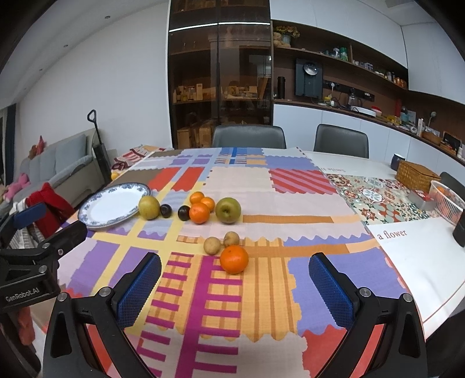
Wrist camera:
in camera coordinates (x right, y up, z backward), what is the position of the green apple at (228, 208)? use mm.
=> (-12, -13, -321)
